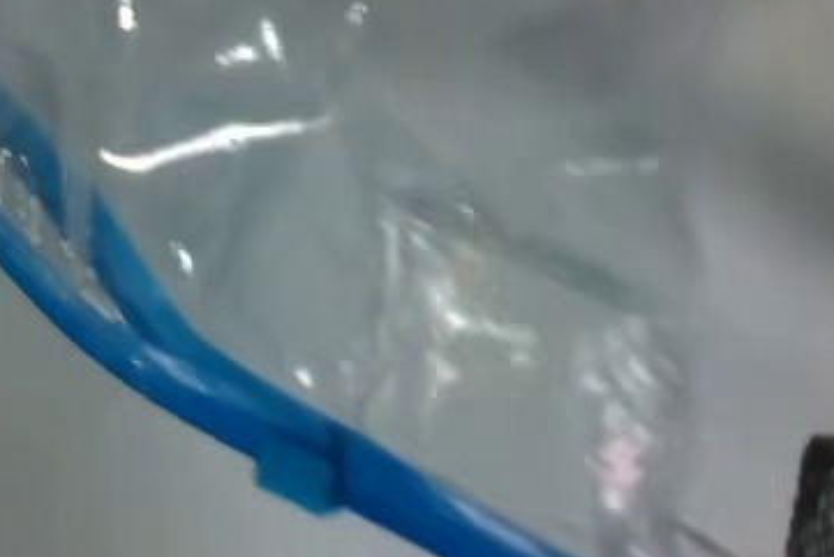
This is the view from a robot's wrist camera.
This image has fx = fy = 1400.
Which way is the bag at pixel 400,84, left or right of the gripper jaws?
Right

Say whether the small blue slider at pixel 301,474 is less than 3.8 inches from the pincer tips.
Yes

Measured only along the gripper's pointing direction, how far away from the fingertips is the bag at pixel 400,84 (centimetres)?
11.4 centimetres

